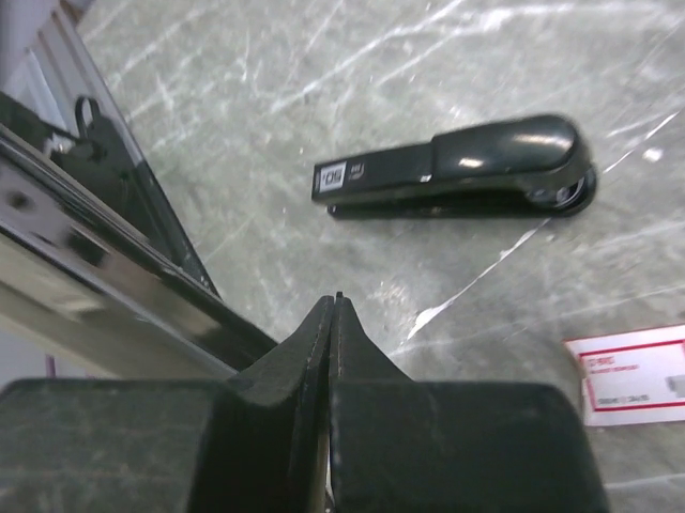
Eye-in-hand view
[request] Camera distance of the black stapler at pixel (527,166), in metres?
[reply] 0.173 metres from the camera.
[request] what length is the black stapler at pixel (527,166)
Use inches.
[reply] 5.7 inches or so.
